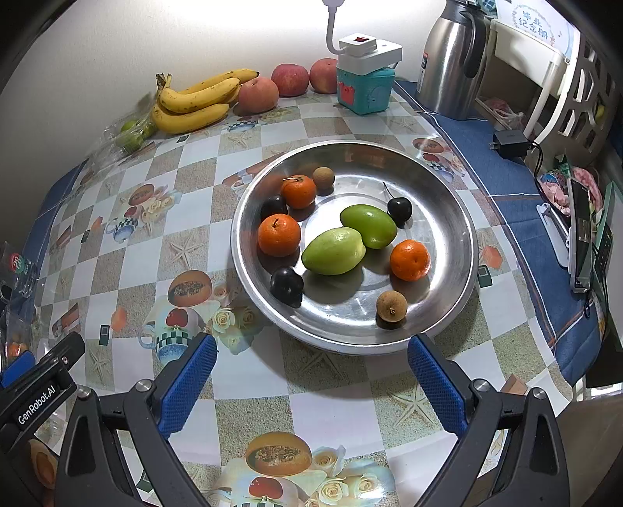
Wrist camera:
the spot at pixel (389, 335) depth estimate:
18.1 centimetres
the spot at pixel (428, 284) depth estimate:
20.8 centimetres
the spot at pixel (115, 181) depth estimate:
31.0 centimetres
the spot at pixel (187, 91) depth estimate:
31.9 centimetres
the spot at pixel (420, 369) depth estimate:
9.0 centimetres
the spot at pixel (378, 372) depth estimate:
17.9 centimetres
